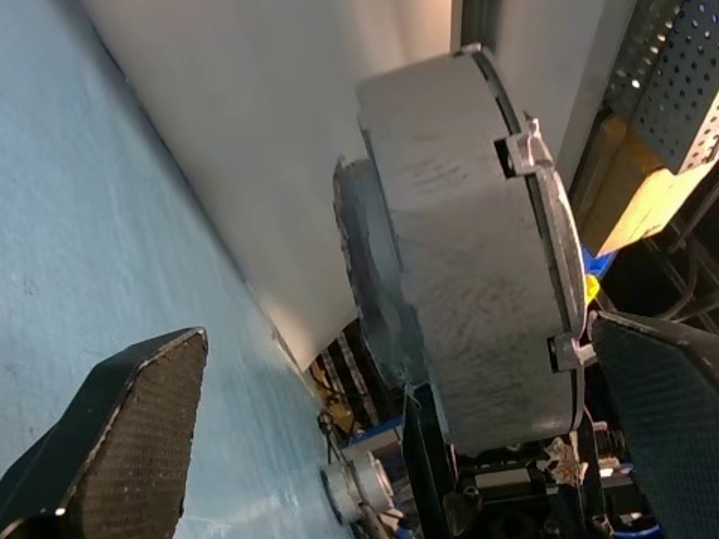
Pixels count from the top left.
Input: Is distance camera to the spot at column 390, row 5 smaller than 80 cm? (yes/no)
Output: yes
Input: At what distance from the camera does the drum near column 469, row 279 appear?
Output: Approximately 9.8 cm.
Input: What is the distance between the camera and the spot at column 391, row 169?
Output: I'd estimate 10.0 cm.
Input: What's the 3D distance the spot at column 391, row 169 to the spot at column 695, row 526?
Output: The distance is about 6.7 cm.
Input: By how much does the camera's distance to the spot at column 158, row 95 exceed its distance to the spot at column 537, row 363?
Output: 48.6 cm.
